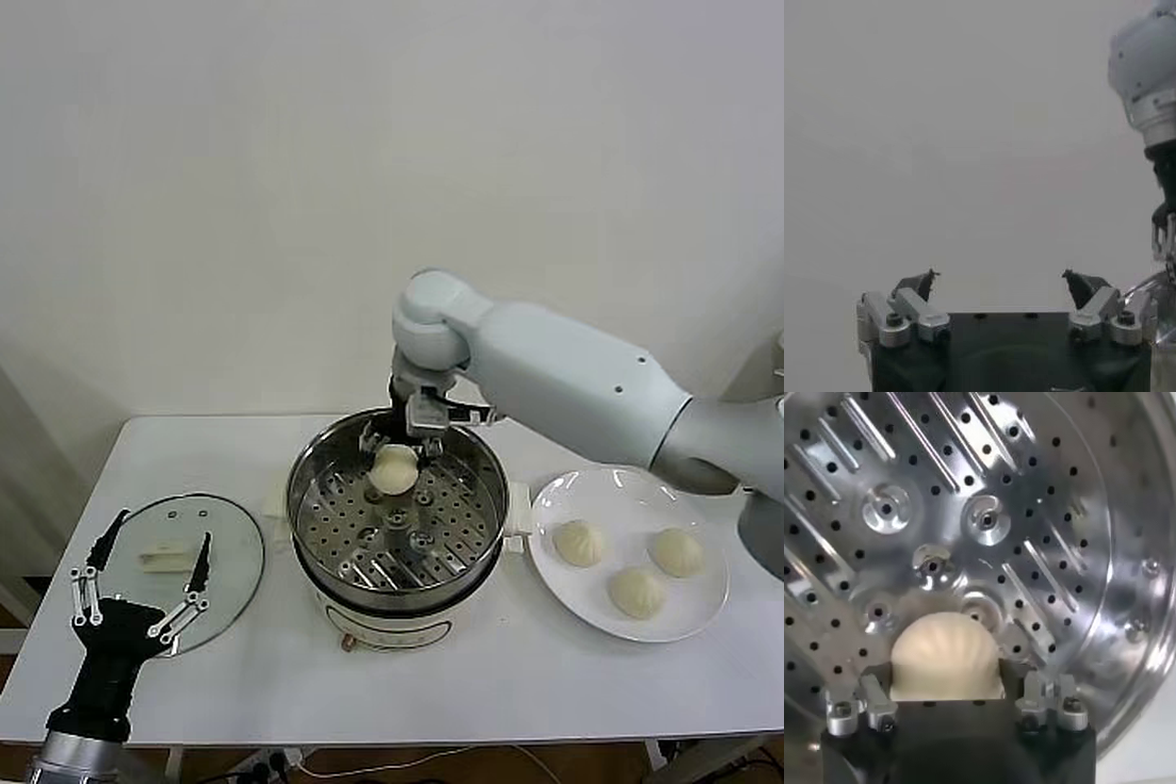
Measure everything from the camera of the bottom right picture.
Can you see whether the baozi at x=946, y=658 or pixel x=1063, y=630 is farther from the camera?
pixel x=1063, y=630

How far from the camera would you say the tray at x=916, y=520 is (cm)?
24.3 centimeters

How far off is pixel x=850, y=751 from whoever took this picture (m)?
0.129 meters

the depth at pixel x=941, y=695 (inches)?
8.4 inches

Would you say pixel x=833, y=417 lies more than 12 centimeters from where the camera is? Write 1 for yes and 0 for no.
1

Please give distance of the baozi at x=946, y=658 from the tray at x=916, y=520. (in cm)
9.8 centimeters

